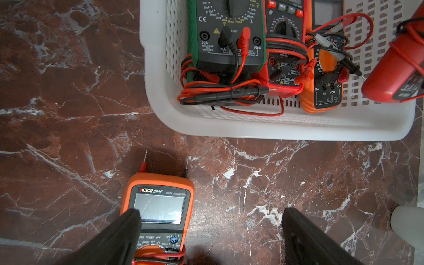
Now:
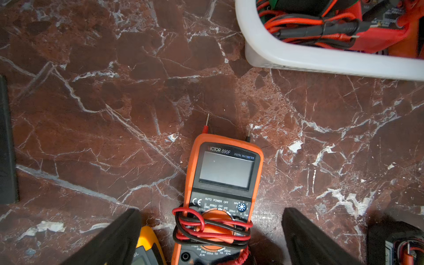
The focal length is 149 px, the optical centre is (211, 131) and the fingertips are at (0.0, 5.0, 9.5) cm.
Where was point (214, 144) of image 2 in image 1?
[146, 185]
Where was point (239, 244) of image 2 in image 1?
out of view
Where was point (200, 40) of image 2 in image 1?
[138, 78]
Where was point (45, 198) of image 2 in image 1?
out of view
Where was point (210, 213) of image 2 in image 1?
[142, 249]
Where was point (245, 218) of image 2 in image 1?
[177, 248]
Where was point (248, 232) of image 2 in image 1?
[181, 260]
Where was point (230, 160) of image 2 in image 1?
[161, 198]
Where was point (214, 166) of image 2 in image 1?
[146, 206]
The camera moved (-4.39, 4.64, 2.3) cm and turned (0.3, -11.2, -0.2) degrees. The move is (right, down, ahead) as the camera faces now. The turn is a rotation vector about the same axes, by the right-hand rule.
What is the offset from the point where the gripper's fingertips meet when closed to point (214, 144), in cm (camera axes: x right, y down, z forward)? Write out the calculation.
Match in image 1: (146, 185)
Lens distortion: small
With the camera's turn undone = (146, 185) rotated by (-0.3, 11.2, 0.2) degrees = (178, 182)
Disparity in y = 182 - 144 = 38 px
Pixels from centre = 182 - 131 = 51 px
Depth = (focal length * move down - pixels from centre * move ahead) / disparity = (149 * 4.64 - 51 * 2.3) / 38 = (691.36 - 117.3) / 38 = 574.06 / 38 = 15.1 cm
Right of the camera ≈ 0.4 cm
Down from the camera ≈ 1.2 cm
Offset = (right, down, depth) - fingertips = (0.4, 1.2, 15.1) - (0.0, 5.0, 9.5) = (0.4, -3.8, 5.6) cm
Is that point where the fingertips would close? no
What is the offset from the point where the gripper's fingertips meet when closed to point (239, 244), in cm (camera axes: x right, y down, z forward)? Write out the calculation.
Match in image 1: out of view, so can't triangulate
Depth ≈ 16.2 cm
Right of the camera ≈ 3.1 cm
Down from the camera ≈ 11.6 cm
Offset = (right, down, depth) - fingertips = (3.1, 11.6, 16.2) - (0.0, 5.0, 9.5) = (3.1, 6.6, 6.7) cm
Is that point where the fingertips would close? no
